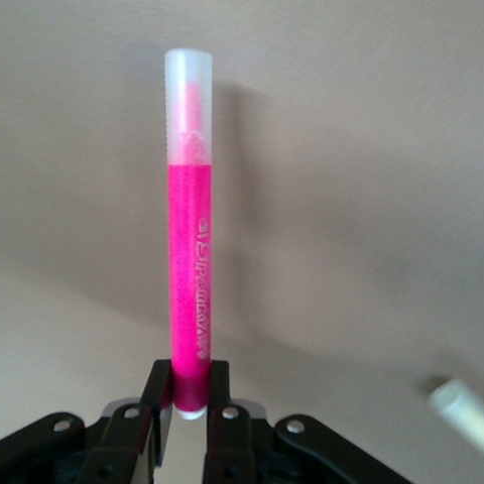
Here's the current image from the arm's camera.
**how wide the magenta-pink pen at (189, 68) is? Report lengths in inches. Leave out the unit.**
0.6

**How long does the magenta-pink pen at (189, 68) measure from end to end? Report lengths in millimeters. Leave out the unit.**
127

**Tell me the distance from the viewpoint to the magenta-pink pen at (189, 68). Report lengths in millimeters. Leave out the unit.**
119

